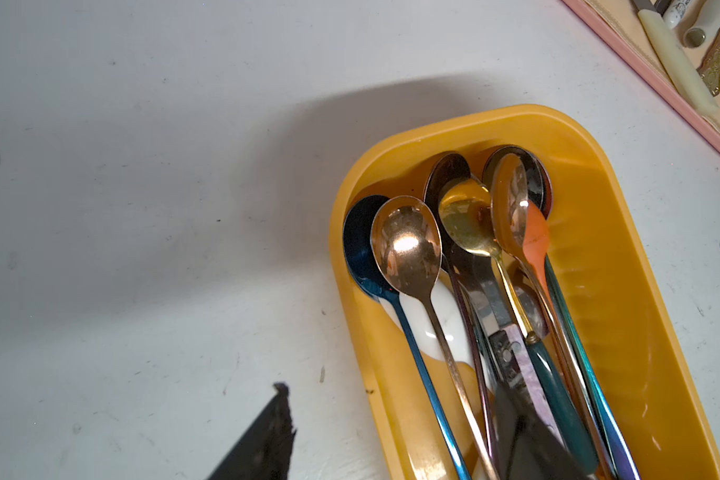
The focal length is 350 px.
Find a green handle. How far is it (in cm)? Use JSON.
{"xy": [576, 437], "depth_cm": 20.6}
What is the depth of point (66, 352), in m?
0.173
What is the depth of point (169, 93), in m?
0.207
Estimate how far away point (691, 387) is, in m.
0.184
